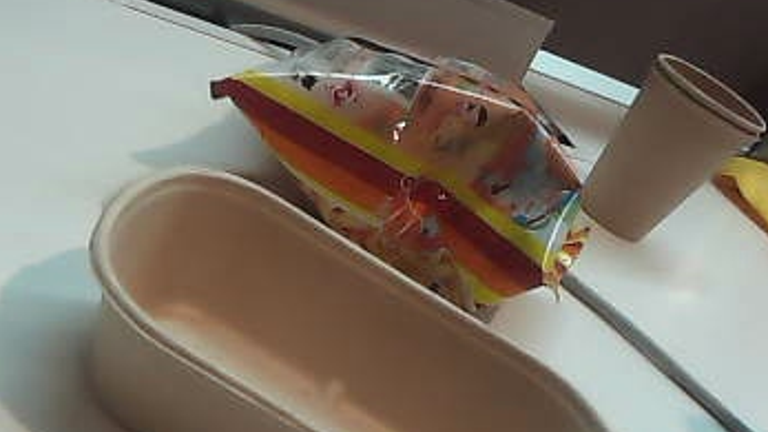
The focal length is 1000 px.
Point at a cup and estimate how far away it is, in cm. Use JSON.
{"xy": [689, 122], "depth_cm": 60.3}
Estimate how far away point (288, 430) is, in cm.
27.2
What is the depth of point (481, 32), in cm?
76.3
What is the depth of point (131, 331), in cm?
27.1
